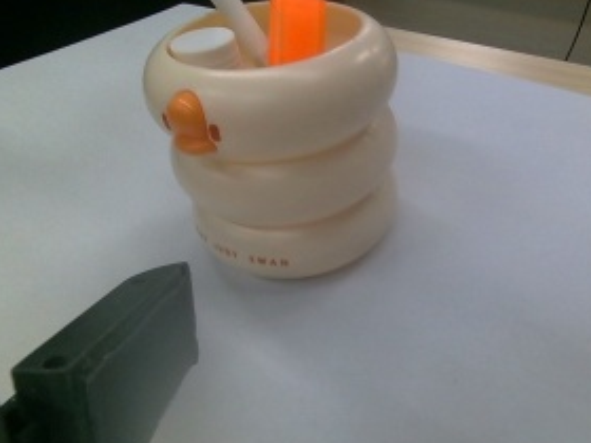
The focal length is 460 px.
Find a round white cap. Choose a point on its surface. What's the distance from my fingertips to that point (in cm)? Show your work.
Where the fingertips would meet: at (394, 277), depth: about 11.2 cm
Round white cap: at (205, 47), depth: about 17.3 cm
Ahead = object depth - fingertip depth = 17.3 - 11.2 = 6.1 cm
Right of the fingertips: about -6.6 cm
Down from the fingertips: about -8.3 cm
Straight-line distance = sqrt(ahead^2 + right^2 + down^2) = sqrt(6.1^2 + (-6.6)^2 + (-8.3)^2) = 12.2 cm
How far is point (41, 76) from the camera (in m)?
0.420
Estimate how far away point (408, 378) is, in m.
0.176
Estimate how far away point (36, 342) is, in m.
0.201
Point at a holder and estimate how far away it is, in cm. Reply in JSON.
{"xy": [281, 157], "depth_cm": 16.8}
